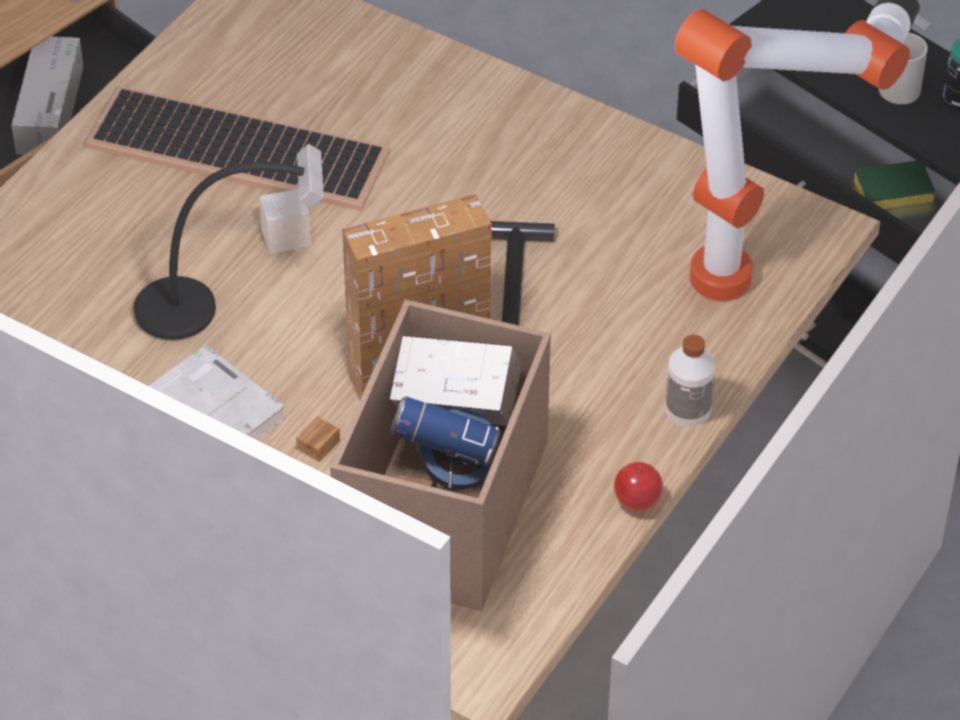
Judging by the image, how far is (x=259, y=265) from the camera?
164.71 inches

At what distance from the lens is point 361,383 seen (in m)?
3.972

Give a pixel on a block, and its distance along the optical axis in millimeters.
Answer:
(318, 439), 3932 millimeters

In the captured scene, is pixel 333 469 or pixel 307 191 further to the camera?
pixel 307 191

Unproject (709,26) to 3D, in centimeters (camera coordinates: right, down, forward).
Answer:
(29.5, -42.8, 374.4)

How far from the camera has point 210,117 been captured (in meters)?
4.366

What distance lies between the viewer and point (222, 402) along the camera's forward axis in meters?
3.977

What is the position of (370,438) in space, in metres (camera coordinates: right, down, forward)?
(-0.142, 0.102, 3.793)

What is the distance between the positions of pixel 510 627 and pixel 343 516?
1.911 ft

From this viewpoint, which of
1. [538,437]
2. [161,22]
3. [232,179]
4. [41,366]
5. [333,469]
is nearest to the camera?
[41,366]

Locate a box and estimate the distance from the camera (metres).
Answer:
[414, 271], 3.844 metres

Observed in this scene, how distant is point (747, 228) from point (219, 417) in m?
0.836

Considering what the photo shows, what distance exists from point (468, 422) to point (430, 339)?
148 millimetres

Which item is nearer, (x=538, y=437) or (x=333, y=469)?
(x=333, y=469)

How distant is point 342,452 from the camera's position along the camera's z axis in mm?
3666

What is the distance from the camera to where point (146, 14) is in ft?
18.120

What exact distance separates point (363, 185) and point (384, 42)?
33.0 cm

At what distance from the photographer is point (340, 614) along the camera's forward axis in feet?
11.092

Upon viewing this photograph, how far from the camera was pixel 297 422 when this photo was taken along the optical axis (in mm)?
3988
